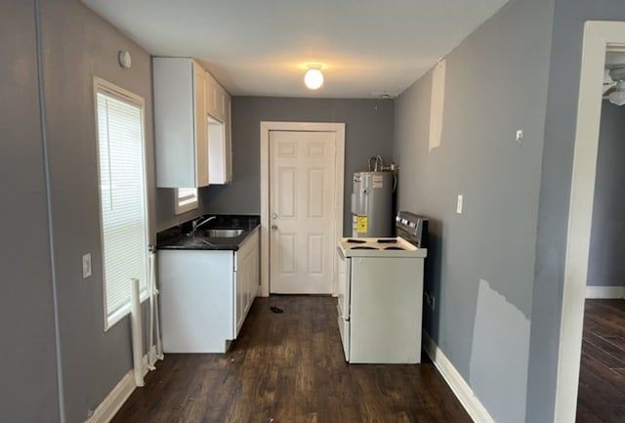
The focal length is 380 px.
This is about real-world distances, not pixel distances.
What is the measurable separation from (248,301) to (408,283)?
1.68 metres

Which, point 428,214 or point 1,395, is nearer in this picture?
point 1,395

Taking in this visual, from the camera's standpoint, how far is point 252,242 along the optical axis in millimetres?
4105

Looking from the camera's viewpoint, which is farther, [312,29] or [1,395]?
[312,29]

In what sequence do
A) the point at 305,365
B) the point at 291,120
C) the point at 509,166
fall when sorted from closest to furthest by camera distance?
1. the point at 509,166
2. the point at 305,365
3. the point at 291,120

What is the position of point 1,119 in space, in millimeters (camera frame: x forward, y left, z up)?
(1467, 1185, 350)

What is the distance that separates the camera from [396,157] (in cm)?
447

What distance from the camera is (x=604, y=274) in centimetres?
459

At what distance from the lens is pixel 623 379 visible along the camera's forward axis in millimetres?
2814

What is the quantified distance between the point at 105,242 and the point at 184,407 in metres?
1.14

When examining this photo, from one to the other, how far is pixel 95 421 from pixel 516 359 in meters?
2.27

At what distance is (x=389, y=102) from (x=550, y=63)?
3054 mm

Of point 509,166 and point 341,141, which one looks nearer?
point 509,166

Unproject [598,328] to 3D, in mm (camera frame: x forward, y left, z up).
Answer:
(3748, -2782, -1141)

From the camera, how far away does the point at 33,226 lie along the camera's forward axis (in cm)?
164

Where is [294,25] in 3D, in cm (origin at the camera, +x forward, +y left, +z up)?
(231, 11, 111)

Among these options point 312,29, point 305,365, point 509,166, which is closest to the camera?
point 509,166

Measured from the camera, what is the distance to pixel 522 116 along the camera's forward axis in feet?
6.10

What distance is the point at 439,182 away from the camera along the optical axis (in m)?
3.01

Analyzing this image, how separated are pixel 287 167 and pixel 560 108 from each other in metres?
3.29

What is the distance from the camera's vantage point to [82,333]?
2.03 m

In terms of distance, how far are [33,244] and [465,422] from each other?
8.13ft

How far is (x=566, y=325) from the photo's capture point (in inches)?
69.9
